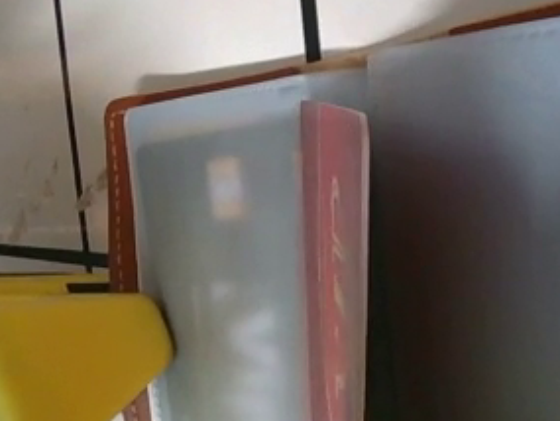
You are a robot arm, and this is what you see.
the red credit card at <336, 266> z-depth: 4 inches
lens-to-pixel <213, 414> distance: 6 inches
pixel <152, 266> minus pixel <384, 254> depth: 2 inches
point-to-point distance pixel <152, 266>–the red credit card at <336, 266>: 3 inches
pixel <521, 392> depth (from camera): 4 inches
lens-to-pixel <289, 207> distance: 5 inches
